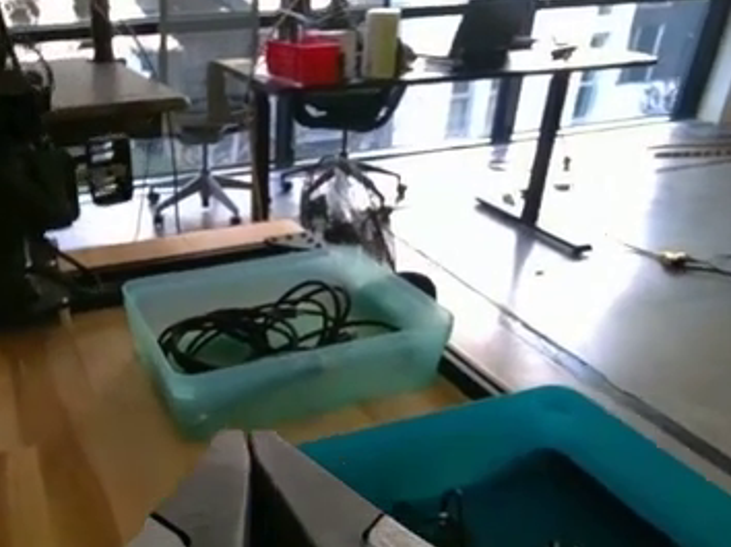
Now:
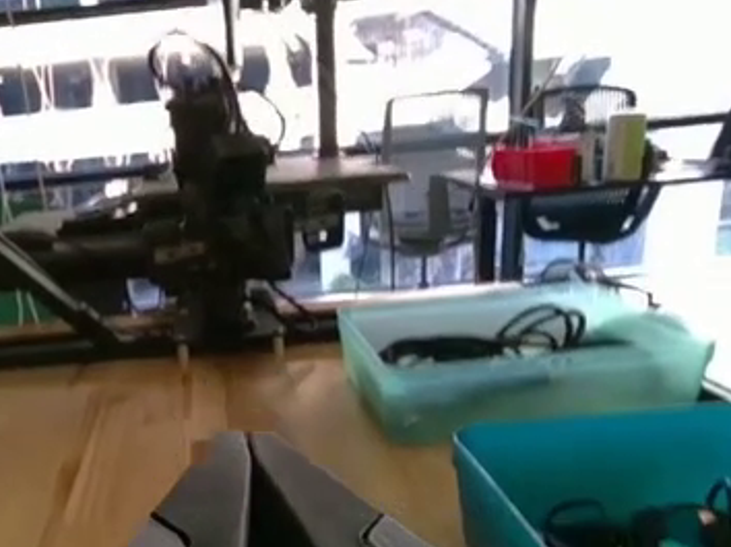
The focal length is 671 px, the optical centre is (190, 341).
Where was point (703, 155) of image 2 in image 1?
[442, 52]
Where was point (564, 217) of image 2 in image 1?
[330, 106]
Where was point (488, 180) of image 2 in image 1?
[262, 73]
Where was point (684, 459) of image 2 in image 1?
[427, 454]
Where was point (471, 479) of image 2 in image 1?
hidden
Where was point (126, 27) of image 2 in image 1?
out of view
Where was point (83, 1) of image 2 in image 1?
out of view
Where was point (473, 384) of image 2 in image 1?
[256, 381]
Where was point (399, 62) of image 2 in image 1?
out of view
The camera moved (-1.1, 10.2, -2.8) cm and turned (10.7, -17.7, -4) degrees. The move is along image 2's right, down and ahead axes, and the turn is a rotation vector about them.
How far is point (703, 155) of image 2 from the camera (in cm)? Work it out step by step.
Match in image 1: (442, 52)
Lens distortion: too large to triangulate
Depth ≈ 246.6 cm
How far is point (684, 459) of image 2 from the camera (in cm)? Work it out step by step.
Match in image 1: (427, 454)
Lens distortion: small
Corrected for the turn = (427, 454) rotated by (-10.7, 17.7, 4) degrees = (707, 654)
Shift in y = 654 - 459 = 195 px
Pixels from centre = 654 - 341 = 313 px
Depth = (focal length * move down - pixels from centre * move ahead) / shift = (671 * 10.2 - 313 * (-2.8)) / 195 = (6844.2 - (-876.4)) / 195 = 7720.6 / 195 = 39.6 cm
